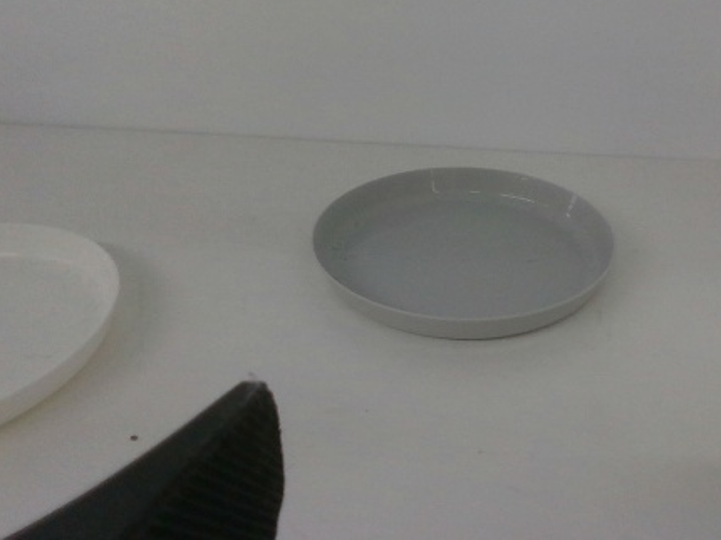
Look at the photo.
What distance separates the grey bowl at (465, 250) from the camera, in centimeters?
48 cm.

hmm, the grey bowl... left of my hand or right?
Left.

